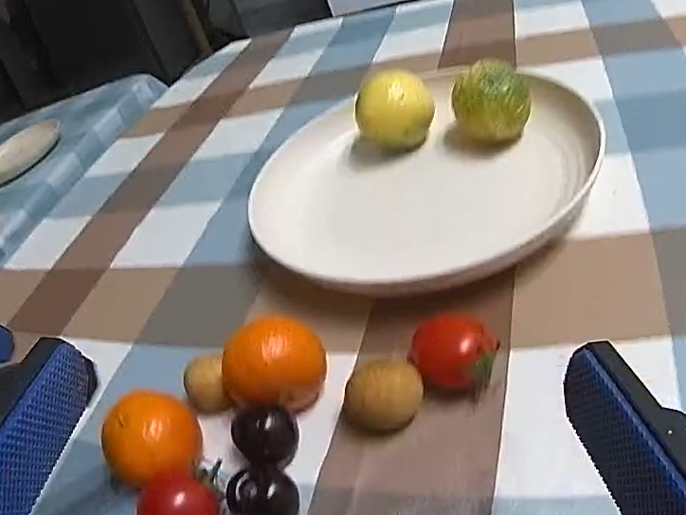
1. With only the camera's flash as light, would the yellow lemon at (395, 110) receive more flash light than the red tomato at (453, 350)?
No
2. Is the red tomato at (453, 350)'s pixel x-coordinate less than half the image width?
No
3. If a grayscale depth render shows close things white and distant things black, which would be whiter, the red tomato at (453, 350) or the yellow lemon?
The red tomato
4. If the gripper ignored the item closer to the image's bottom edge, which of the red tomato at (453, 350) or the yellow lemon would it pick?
The yellow lemon
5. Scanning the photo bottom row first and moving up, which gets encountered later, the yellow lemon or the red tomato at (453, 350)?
The yellow lemon
